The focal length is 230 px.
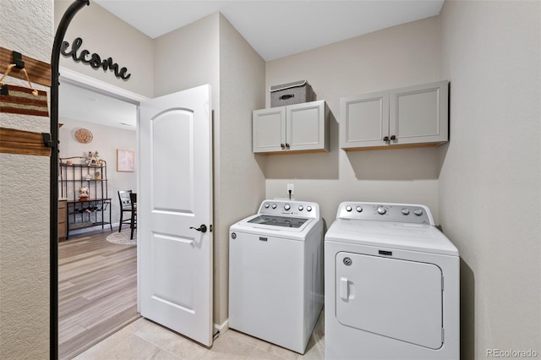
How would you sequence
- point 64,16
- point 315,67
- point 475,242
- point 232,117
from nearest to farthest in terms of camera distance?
point 64,16, point 475,242, point 232,117, point 315,67

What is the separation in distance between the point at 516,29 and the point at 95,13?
2554 mm

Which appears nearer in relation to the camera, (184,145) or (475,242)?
(475,242)

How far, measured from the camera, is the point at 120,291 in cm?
262

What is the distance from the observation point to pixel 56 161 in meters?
0.89

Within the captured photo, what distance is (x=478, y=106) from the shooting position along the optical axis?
1.20 m

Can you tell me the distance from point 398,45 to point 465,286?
2.01 meters

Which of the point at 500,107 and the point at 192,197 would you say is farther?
the point at 192,197

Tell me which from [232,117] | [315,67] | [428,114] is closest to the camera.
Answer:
[428,114]

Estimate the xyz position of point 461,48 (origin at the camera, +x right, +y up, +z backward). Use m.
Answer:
(1.19, 0.82, -1.42)

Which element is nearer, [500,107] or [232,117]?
[500,107]

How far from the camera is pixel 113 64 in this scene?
73.0 inches

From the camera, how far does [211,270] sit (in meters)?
1.80

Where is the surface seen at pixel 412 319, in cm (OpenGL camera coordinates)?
(82, -81, -132)

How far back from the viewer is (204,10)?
1.89m

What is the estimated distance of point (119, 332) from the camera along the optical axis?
1.93m

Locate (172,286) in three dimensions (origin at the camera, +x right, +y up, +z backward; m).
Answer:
(-0.84, -0.92, -1.95)

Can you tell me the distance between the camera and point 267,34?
220cm

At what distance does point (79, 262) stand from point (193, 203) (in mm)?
2911

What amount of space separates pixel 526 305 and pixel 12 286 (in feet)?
6.00

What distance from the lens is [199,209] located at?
5.89ft

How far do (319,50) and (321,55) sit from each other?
6 centimetres

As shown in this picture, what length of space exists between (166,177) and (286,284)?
52.5 inches
